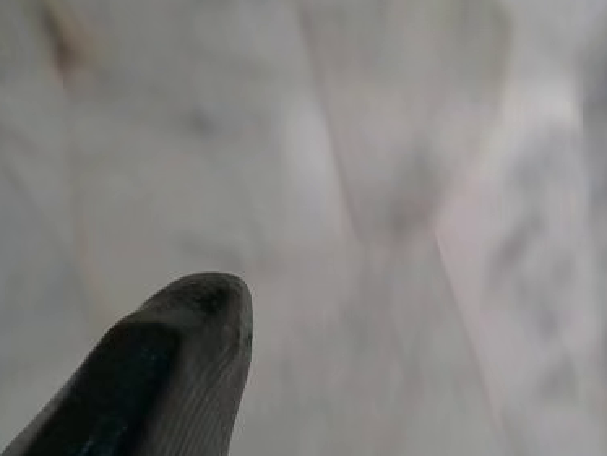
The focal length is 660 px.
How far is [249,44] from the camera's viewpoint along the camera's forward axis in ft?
2.960

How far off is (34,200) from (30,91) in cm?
15.3

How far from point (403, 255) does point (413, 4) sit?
1.150ft

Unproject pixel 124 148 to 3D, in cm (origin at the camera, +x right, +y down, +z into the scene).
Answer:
(-23.0, -10.1, 89.1)

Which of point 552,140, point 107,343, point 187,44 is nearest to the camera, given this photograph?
point 107,343

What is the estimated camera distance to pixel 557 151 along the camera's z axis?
2.535 ft

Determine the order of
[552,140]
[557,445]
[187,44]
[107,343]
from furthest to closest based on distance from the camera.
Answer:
1. [187,44]
2. [552,140]
3. [557,445]
4. [107,343]

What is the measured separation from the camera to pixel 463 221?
2.466ft

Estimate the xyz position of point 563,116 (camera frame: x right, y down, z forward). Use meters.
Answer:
(0.320, -0.138, 0.792)

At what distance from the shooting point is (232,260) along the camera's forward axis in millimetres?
811

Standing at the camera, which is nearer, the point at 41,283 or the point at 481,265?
the point at 481,265

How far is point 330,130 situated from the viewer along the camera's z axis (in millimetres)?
840

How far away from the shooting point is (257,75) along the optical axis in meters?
0.886

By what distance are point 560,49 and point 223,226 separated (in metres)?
0.483

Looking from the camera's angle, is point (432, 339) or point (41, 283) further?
point (41, 283)

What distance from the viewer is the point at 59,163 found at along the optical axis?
903 mm

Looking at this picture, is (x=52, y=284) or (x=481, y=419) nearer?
(x=481, y=419)

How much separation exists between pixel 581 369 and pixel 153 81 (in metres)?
0.647

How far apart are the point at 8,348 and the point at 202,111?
386 millimetres

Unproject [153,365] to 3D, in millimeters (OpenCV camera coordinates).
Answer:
(-15, 14, 68)

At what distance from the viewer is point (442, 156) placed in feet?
2.598

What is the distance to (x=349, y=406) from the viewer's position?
2.306ft

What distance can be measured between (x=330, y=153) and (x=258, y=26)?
21.2cm
